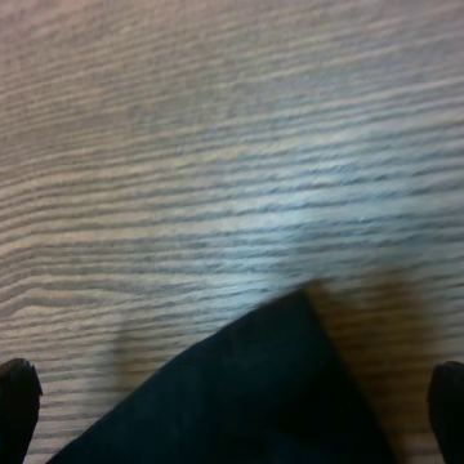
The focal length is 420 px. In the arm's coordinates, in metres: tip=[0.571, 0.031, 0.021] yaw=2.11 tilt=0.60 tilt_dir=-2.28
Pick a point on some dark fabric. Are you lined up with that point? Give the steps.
Dark fabric: at (253, 400)
Going straight down, the gripper lands at: (252, 364)
Gap right in the image: about 0.000 m
Gap up in the image: about -0.009 m
Image right, in the arm's axes = (cos(yaw), sin(yaw)) = (cos(2.11), sin(2.11)) = (-0.513, 0.858)
Image up, in the arm's axes = (-sin(yaw), cos(yaw)) = (-0.858, -0.513)
Move = gap right * image right + gap up * image up = 0.000 * (-0.513, 0.858) + (-0.009) * (-0.858, -0.513) = (0.008, 0.005) m
Goal = tip + move = (0.571, 0.031) + (0.008, 0.005) = (0.579, 0.036) m
Length of the move = sqrt(0.008^2 + 0.005^2) = 0.009 m
Lined up (within 0.02 m)? 0.009 < 0.02, so yes
